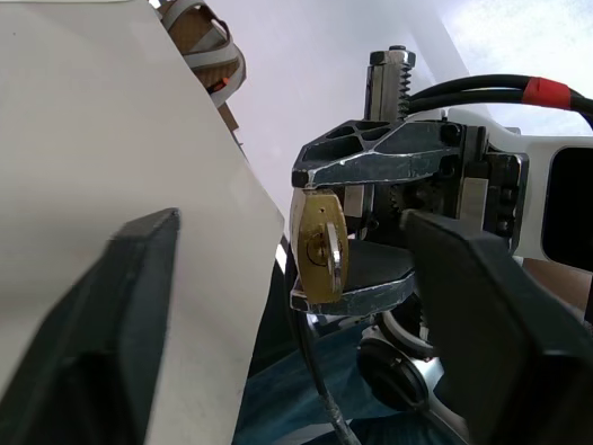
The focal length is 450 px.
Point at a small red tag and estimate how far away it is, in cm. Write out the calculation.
Location: (543, 92)
Endpoints: (526, 89), (569, 96)
Size in pixels = sqrt((569 - 526)**2 + (96 - 89)**2) = 44 px
Physical size ~ 1.5 cm
Depth = focal length * physical size / size in pixels = 450 * 1.5 / 44 = 15.3 cm
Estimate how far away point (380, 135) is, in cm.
13.2
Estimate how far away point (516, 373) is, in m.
0.064
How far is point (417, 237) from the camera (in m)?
0.099
